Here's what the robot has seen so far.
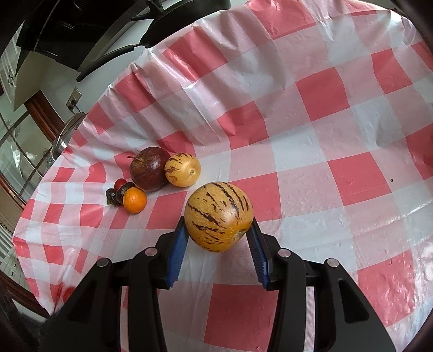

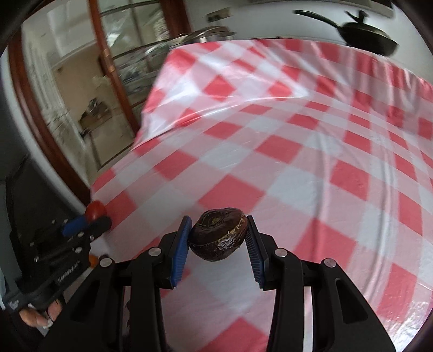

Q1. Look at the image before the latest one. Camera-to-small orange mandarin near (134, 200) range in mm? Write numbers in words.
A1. Two hundred nineteen millimetres

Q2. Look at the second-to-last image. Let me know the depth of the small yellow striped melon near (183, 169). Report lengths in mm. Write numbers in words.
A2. One hundred ninety-five millimetres

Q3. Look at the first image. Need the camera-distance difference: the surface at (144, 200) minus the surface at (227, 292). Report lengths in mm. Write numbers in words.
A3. One hundred twenty-one millimetres

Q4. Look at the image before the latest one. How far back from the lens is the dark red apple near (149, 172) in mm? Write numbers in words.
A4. Two hundred thirteen millimetres

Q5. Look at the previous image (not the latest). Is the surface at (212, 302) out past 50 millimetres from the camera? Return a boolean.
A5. True

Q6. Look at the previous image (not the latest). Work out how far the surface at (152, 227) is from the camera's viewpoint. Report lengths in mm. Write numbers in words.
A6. One hundred ninety-nine millimetres

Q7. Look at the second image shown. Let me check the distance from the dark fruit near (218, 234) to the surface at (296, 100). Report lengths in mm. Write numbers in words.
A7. Four hundred ten millimetres

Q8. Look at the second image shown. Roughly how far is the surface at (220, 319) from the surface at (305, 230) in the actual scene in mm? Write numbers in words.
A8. One hundred eight millimetres

